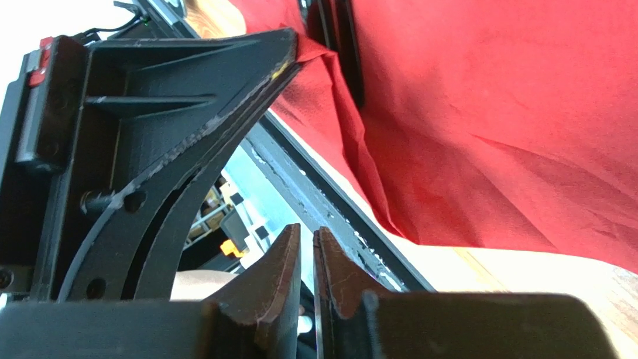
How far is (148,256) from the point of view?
0.477ft

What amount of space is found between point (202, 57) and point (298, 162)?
0.187m

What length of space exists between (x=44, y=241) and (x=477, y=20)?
15.1cm

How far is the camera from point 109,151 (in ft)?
0.475

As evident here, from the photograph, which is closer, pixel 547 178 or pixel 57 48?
pixel 547 178

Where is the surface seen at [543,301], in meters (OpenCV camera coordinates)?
(0.020, 0.011, 0.034)

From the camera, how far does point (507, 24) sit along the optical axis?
91 millimetres

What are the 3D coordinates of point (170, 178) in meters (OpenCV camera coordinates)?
(-0.054, 0.000, 0.136)

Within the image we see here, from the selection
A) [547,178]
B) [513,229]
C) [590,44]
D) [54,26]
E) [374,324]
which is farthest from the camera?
[54,26]

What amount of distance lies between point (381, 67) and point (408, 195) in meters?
0.054

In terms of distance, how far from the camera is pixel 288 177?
0.373 meters

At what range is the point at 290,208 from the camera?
1.420 feet

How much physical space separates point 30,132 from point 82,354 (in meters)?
0.131

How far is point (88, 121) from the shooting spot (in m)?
0.139

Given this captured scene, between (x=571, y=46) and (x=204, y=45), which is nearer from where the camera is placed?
(x=571, y=46)

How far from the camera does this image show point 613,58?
7.6 cm

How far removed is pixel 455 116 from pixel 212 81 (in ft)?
0.286

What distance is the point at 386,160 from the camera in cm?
16.9

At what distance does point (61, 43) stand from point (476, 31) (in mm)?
142

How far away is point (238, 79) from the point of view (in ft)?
0.449

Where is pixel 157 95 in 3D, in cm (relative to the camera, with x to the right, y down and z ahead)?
(-6.4, -3.4, 14.8)

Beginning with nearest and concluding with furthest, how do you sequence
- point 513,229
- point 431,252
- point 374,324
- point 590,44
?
point 374,324 → point 590,44 → point 513,229 → point 431,252

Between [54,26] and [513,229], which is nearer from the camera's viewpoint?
[513,229]
